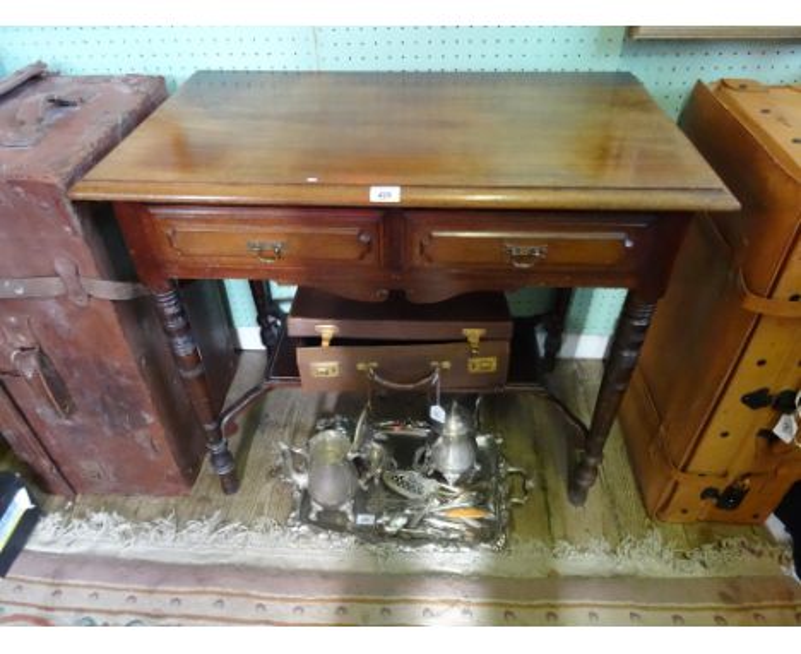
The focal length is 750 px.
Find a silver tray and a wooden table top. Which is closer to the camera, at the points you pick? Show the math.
Silver tray: pixel (433, 509), depth ≈ 144.8 cm
Wooden table top: pixel (409, 144), depth ≈ 113.1 cm
Compare the depths: 113.1 < 144.8
Closer to the camera: wooden table top
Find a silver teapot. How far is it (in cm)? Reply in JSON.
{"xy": [324, 471], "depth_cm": 141.7}
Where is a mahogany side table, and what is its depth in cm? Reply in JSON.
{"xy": [409, 196], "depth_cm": 102.5}
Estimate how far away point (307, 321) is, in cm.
133.5
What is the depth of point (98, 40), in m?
1.399
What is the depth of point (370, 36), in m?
1.380
